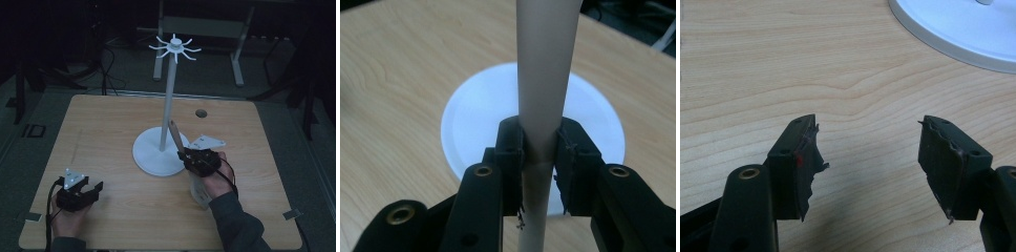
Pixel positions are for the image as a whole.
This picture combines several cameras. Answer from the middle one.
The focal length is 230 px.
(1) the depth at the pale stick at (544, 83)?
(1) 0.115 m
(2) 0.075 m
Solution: (2)
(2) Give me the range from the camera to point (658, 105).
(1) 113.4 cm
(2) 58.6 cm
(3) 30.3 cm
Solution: (3)
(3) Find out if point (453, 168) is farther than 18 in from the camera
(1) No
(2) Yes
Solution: (1)
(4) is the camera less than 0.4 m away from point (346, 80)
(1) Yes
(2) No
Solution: (1)
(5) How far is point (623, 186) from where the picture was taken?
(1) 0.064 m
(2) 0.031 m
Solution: (1)
